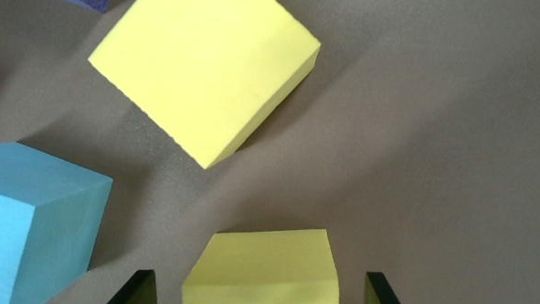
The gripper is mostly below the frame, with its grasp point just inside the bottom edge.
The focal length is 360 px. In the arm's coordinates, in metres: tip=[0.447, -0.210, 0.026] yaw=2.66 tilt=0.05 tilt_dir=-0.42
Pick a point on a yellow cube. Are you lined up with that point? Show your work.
Yellow cube: at (261, 300)
Spot straight below the gripper: (260, 291)
Offset right in the picture ≈ 0.004 m
Offset up in the picture ≈ 0.010 m (measured parallel to the ground, though from here the point appears below the landing spot)
Picture right, in the arm's axes = (cos(yaw), sin(yaw)) = (cos(2.66), sin(2.66)) = (-0.886, 0.463)
Picture up, in the arm's axes = (-sin(yaw), cos(yaw)) = (-0.463, -0.886)
Move = offset right * picture right + offset up * picture up = 0.004 * (-0.886, 0.463) + 0.010 * (-0.463, -0.886) = (-0.008, -0.007) m
New position = tip + move = (0.447, -0.210) + (-0.008, -0.007) = (0.439, -0.217) m
Distance to move = sqrt((-0.008)^2 + (-0.007)^2) = 0.011 m
Lined up (within 0.02 m)? 0.011 < 0.02, so yes
